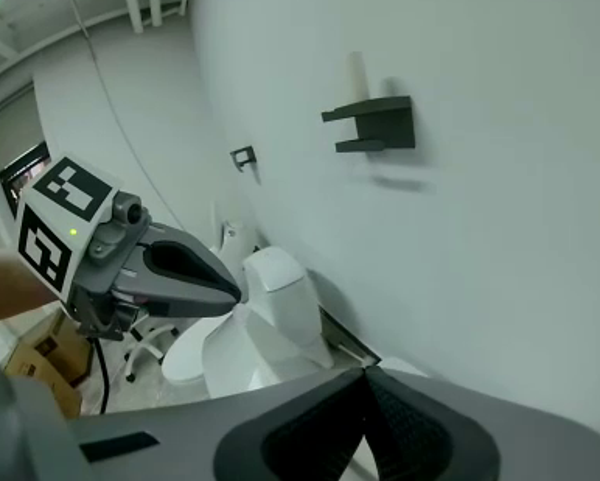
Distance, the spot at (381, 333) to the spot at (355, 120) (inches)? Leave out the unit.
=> 30.5
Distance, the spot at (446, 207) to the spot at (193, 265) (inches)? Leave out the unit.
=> 16.2
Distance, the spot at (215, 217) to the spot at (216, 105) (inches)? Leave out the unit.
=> 35.0
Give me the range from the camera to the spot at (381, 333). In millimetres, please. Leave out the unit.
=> 863
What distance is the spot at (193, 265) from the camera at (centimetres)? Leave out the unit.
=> 23.2
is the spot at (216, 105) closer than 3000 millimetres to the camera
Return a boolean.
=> True
